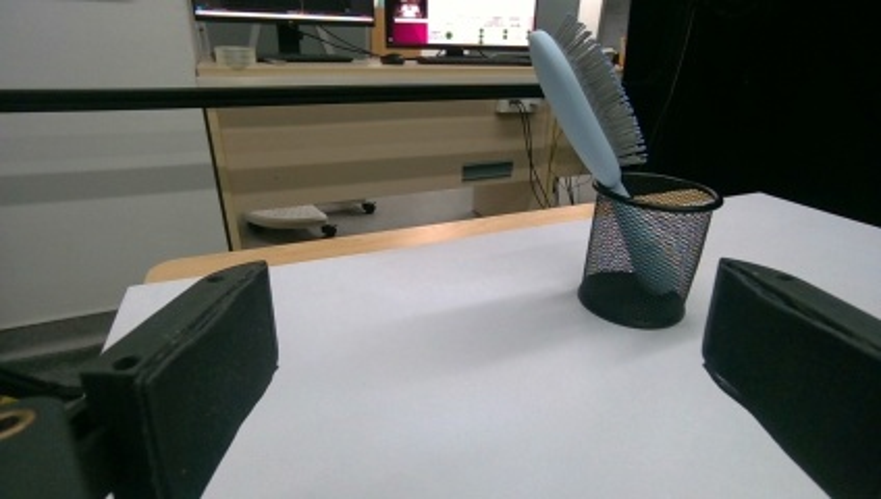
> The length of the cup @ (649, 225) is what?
around 12.5 centimetres
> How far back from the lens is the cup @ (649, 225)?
Estimated at 30.5 centimetres.
